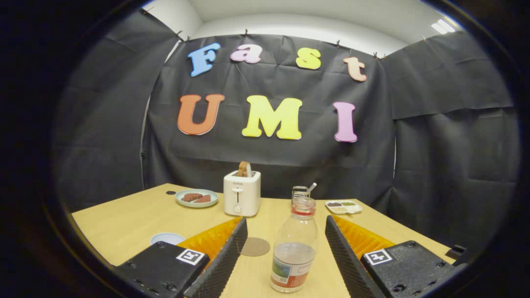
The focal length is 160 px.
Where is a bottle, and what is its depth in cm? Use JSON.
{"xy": [295, 239], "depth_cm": 16.3}
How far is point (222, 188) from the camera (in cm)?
84.3
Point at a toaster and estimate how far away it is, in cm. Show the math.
Pixel: (241, 186)
Edge pixels: (223, 193), (260, 193)
Size in the image = 260 - 223 = 37 px
Actual size: about 12.6 cm
Depth = focal length * actual size / size in the image = 160 * 12.6 / 37 = 54.5 cm
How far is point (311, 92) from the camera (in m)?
0.943
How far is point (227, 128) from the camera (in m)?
0.866
